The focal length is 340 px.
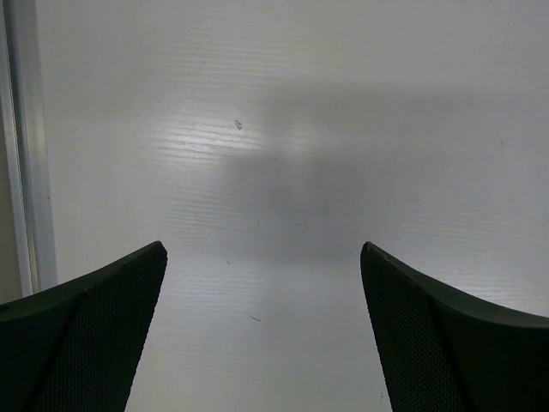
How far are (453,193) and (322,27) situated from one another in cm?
17.2

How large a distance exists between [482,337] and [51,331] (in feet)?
0.288

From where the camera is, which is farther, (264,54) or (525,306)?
(525,306)

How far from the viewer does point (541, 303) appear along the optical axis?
303mm

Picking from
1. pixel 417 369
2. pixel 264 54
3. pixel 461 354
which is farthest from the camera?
pixel 264 54

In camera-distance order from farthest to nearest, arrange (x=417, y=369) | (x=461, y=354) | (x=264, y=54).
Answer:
(x=264, y=54) > (x=417, y=369) > (x=461, y=354)

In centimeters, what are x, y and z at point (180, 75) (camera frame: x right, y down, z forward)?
(-7.3, -10.4, 26.1)

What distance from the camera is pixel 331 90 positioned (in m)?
0.264

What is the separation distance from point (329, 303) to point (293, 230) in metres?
0.075

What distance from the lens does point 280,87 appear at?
0.263 meters

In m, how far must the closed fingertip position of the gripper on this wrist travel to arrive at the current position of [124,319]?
0.062

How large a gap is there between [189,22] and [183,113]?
0.221 feet

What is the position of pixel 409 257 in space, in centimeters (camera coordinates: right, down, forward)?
(11.7, 4.2, 29.2)

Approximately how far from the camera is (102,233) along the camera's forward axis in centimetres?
28.5

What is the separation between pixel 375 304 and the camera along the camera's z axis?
0.124 meters

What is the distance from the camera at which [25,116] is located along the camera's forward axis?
0.887ft

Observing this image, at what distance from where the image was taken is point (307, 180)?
0.278 m

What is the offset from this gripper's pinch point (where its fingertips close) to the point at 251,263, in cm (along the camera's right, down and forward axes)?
(-1.4, 3.0, 14.2)

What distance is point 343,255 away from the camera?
0.291 meters

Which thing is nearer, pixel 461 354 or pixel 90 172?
pixel 461 354

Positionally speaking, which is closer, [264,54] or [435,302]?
[435,302]

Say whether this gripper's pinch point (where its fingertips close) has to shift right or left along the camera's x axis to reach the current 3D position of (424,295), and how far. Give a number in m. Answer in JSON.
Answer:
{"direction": "right", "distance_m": 0.045}

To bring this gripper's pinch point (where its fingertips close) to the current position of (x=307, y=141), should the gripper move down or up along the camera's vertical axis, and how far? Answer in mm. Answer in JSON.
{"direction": "up", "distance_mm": 71}

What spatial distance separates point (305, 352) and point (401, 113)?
0.737 feet

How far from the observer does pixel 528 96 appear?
0.873ft

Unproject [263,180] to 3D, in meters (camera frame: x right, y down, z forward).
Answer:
(-0.009, -0.023, 0.277)

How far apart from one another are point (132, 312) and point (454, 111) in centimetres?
27.2
